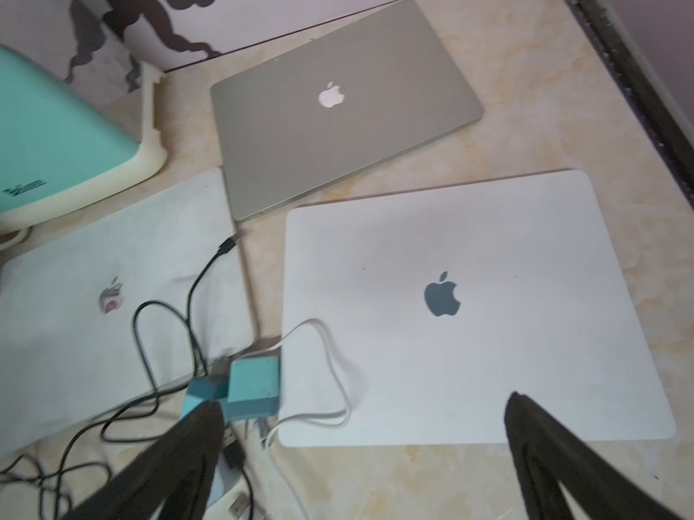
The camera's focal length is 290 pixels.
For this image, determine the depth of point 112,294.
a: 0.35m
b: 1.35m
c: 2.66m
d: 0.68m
a: 0.35m
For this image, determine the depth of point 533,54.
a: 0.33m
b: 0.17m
a: 0.33m
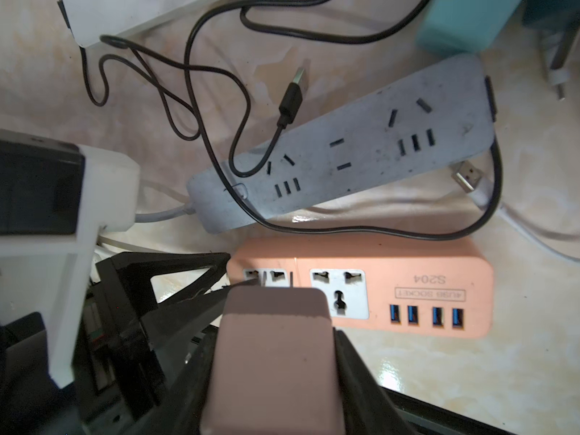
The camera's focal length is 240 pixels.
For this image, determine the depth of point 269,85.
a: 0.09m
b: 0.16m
b: 0.16m
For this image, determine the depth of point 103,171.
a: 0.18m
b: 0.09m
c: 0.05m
b: 0.09m
